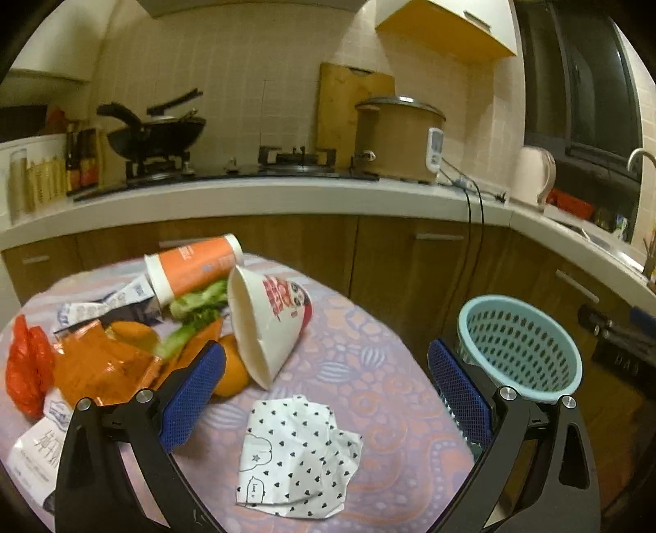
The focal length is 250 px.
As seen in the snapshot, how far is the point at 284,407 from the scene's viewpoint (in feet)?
0.513

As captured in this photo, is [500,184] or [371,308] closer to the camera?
[371,308]

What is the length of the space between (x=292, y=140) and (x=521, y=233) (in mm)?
838

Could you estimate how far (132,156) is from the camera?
0.464 meters

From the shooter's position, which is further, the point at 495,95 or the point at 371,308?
the point at 495,95

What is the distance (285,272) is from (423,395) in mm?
236

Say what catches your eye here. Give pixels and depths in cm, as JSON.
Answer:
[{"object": "tipped white paper bowl", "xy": [267, 320], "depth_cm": 17.4}, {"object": "orange cup", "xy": [193, 267], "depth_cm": 25.2}, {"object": "pink patterned cloth", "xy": [369, 361], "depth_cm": 22.1}, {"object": "wok", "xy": [156, 131], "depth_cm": 42.6}]

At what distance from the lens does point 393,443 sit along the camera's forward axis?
14.6cm

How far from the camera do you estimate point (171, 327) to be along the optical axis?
22.5 centimetres

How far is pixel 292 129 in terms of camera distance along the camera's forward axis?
2.772 feet

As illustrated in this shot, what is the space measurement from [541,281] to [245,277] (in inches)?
26.19

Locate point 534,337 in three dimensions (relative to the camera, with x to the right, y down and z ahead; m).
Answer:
(0.438, 0.138, 0.387)

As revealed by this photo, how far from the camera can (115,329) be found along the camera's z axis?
15.5cm

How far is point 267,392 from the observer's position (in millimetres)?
180

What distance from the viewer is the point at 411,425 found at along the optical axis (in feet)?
0.525

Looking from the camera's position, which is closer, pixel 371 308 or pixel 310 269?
pixel 310 269

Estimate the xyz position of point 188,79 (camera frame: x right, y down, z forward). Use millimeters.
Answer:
(-531, -733, 637)

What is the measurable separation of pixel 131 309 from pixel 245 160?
32.10 inches
